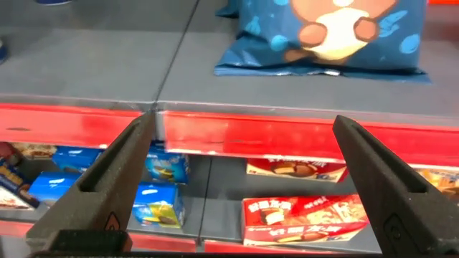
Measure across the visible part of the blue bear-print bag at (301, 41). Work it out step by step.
True size ~ 16.2 cm
Edge pixels: (236, 41), (420, 41)
Apparent size = 420 - 236 = 184 px
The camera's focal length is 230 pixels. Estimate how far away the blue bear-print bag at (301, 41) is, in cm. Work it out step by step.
Depth = focal length * true size / apparent size = 230 * 16.2 / 184 = 20.2 cm
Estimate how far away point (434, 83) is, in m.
0.23
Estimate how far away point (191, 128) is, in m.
0.21
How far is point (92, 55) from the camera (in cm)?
27.2
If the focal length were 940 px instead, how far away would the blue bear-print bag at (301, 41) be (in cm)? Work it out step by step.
Depth = focal length * true size / apparent size = 940 * 16.2 / 184 = 82.8 cm
